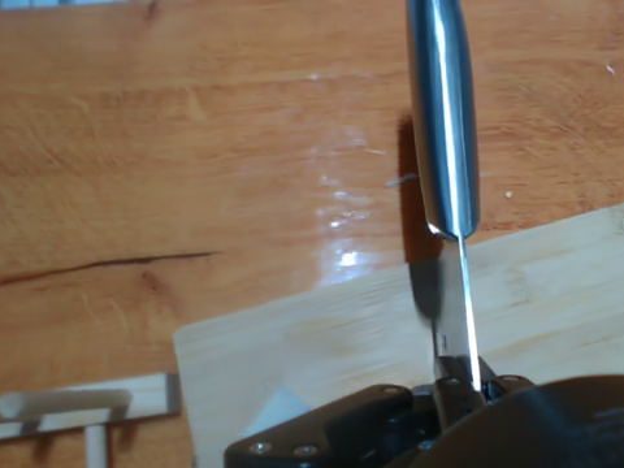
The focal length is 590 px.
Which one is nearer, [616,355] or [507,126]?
[616,355]

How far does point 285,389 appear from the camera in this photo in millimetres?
290

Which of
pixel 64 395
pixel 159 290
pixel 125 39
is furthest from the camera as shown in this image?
pixel 125 39

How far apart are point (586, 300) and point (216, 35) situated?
263 millimetres

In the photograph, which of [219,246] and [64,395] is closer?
[64,395]

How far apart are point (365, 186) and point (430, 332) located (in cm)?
9.2

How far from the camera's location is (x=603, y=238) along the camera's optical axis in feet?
0.956

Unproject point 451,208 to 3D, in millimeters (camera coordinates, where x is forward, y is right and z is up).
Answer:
(181, 44, 8)

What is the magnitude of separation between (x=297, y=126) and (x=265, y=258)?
0.080 m

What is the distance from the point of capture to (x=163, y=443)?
30.7 centimetres

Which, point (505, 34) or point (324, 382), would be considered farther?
point (505, 34)

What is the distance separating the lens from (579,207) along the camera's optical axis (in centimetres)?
31.5

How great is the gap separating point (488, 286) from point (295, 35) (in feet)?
0.628

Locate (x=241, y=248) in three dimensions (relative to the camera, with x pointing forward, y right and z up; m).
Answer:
(0.330, -0.039, -0.008)

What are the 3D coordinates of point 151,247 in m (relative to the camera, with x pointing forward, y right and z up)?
(0.336, -0.089, -0.008)

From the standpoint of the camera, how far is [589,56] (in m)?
0.339

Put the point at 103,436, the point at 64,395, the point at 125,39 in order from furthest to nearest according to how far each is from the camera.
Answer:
the point at 125,39 → the point at 103,436 → the point at 64,395

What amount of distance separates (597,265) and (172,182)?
236mm

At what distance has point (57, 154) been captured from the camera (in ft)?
1.173

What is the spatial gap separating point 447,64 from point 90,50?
26.8 centimetres

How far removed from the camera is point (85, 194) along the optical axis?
1.144 feet

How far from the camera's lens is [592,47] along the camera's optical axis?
1.115 feet

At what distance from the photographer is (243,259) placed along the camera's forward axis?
1.078ft
